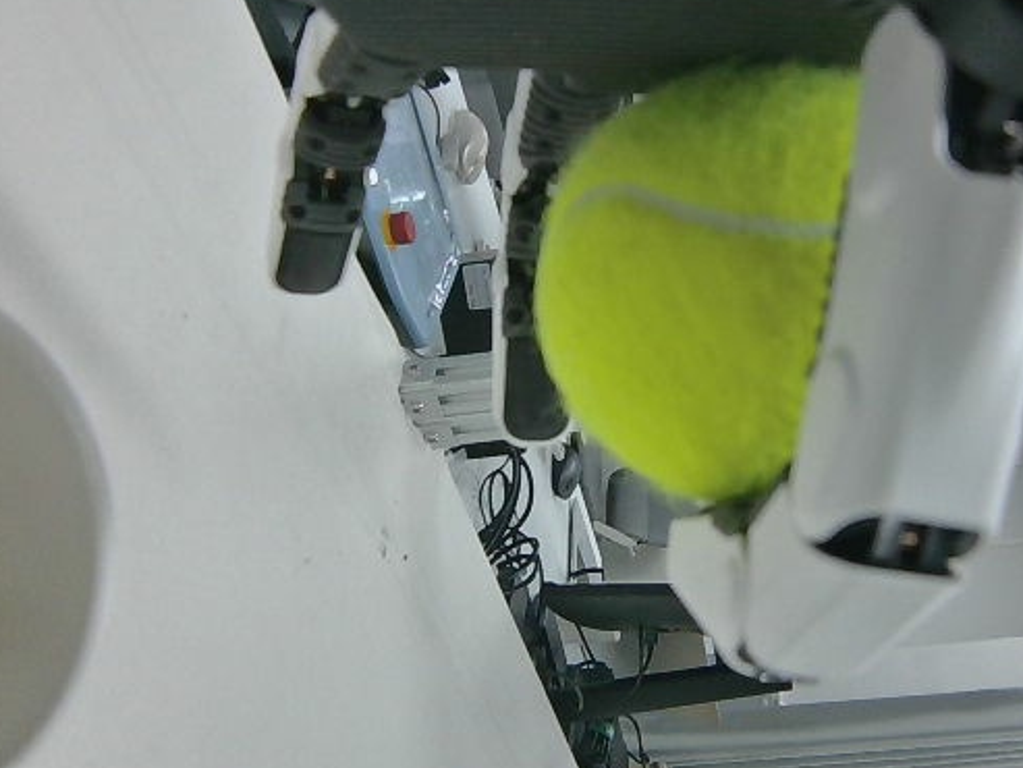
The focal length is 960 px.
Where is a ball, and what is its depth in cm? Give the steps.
Location: (710, 272)
Endpoints: (649, 478), (717, 70)
Span in the image = √((717 − 649)² + (478 − 70)²) = 414 px
Real span ≈ 4.8 cm
Distance from the camera = focal length × real span / span in the image = 960 × 4.8 / 414 = 11.1 cm
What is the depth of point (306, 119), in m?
0.177
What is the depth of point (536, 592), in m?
1.039
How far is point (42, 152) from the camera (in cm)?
33.7
